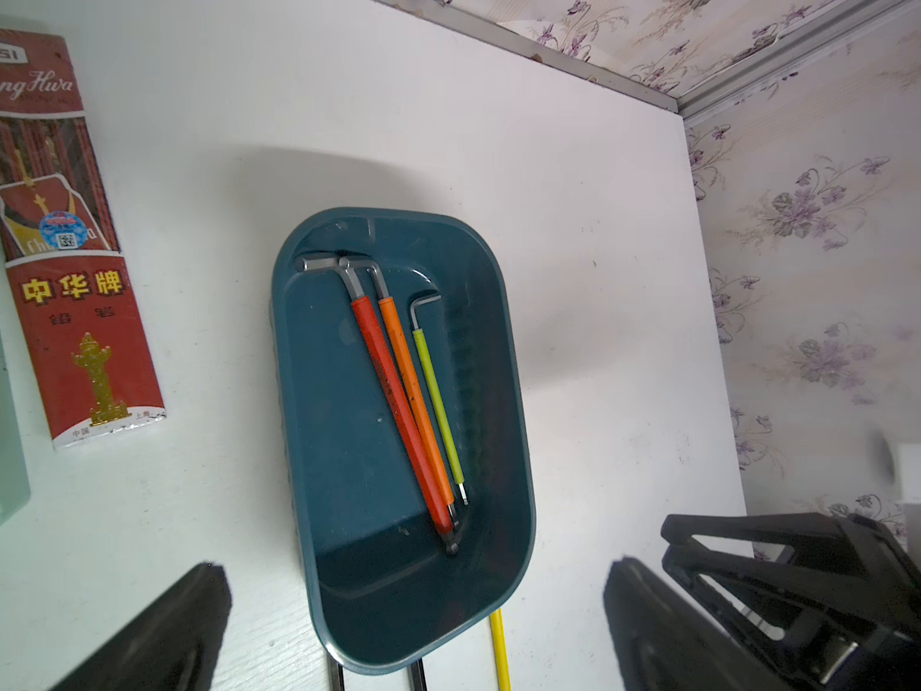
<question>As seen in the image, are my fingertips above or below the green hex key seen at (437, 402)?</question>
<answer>below</answer>
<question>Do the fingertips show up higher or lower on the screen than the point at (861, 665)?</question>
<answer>higher</answer>
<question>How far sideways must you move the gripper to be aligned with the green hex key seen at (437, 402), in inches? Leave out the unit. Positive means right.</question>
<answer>+0.6</answer>
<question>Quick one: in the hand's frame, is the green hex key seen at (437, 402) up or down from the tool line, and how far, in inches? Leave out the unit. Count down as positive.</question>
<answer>+3.7</answer>
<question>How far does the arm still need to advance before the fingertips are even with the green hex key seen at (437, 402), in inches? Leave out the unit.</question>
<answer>8.3</answer>
